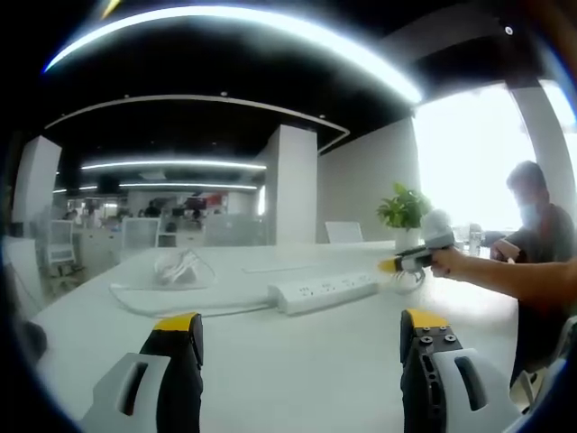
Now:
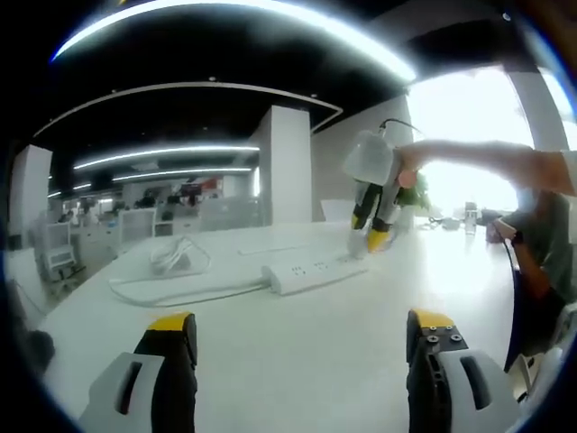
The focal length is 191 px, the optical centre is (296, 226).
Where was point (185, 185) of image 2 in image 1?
[190, 198]
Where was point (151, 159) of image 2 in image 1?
[159, 168]
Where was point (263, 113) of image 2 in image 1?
[271, 132]
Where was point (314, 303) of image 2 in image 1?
[321, 324]
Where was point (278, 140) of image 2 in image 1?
[285, 159]
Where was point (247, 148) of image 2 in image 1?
[254, 166]
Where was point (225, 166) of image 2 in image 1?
[231, 183]
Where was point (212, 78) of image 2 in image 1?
[223, 94]
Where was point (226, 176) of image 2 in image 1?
[232, 193]
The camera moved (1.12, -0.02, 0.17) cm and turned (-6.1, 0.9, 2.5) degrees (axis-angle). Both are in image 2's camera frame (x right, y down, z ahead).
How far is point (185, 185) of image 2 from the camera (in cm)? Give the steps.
In image 1: (190, 198)
Lens distortion: too large to triangulate
Estimated depth ~ 394.7 cm
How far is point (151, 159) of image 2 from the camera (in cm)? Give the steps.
In image 1: (159, 168)
Lens distortion: too large to triangulate
Estimated depth ~ 344.9 cm
